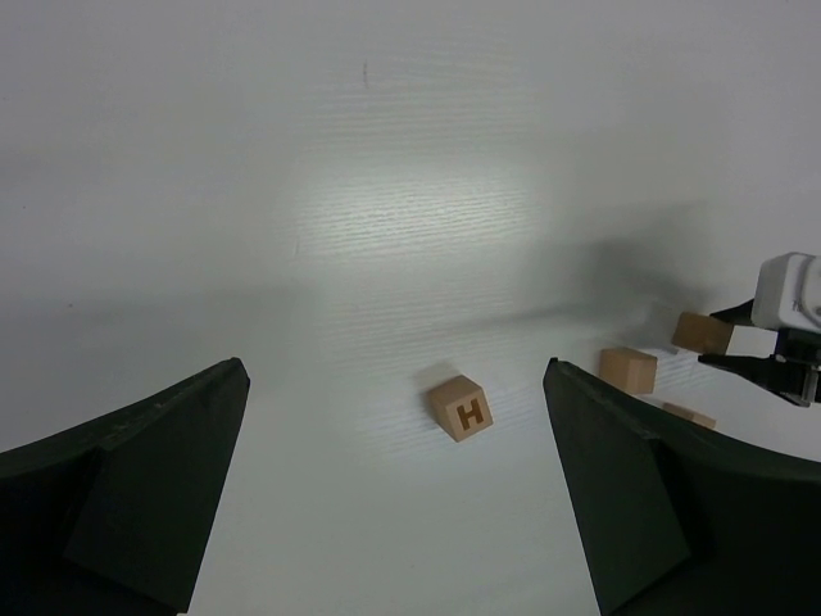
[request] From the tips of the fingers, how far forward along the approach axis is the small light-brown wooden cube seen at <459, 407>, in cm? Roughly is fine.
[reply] Roughly 8 centimeters.
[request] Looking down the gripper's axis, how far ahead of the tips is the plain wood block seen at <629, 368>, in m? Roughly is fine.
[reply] Roughly 0.13 meters.
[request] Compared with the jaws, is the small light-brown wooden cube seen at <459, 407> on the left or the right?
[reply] Right.
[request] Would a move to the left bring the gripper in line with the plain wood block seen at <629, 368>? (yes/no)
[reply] No.
